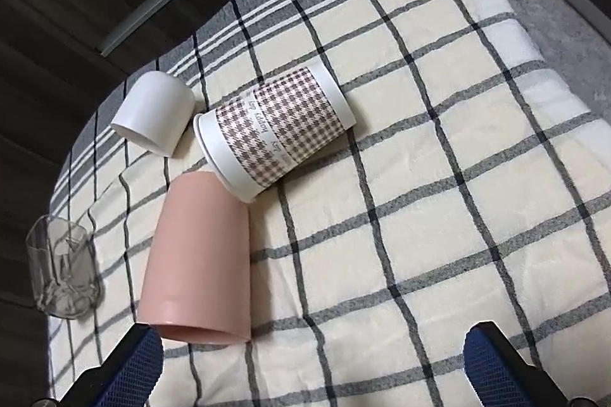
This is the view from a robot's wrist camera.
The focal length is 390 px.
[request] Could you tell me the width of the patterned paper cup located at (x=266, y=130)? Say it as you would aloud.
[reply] six centimetres
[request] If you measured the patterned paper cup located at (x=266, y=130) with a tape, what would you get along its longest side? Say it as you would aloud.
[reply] nine centimetres
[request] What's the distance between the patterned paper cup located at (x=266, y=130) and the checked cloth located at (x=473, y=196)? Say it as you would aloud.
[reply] thirteen centimetres
